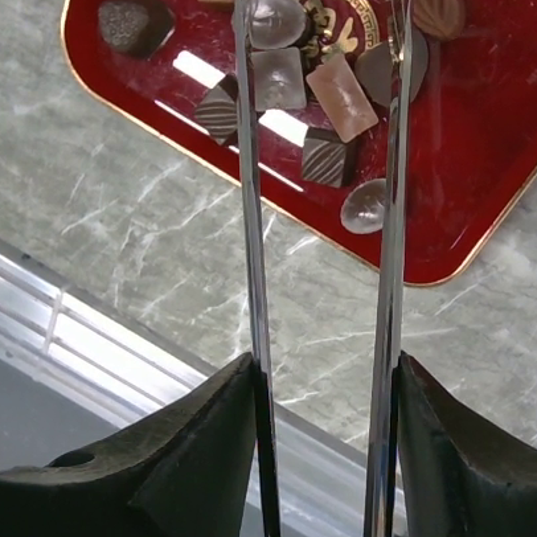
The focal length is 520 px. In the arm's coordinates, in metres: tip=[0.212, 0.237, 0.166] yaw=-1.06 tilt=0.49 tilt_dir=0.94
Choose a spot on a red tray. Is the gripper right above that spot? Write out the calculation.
Red tray: pixel (520, 144)
Spot straight below the gripper: (397, 223)
Gap right in the picture ≈ 0.059 m
Gap up in the picture ≈ 0.042 m
Picture right, in the arm's axes = (cos(yaw), sin(yaw)) = (cos(-1.06), sin(-1.06)) = (0.489, -0.872)
Picture up, in the arm's axes = (-sin(yaw), cos(yaw)) = (0.872, 0.489)
Move = gap right · picture right + gap up · picture up = 0.059 · (0.489, -0.872) + 0.042 · (0.872, 0.489) = (0.065, -0.031) m
Target = tip + move = (0.212, 0.237) + (0.065, -0.031) = (0.277, 0.206) m
Distance to move = √(0.065² + (-0.031)²) = 0.072 m
Lined up (within 0.02 m)? 0.072 ≥ 0.02, so no
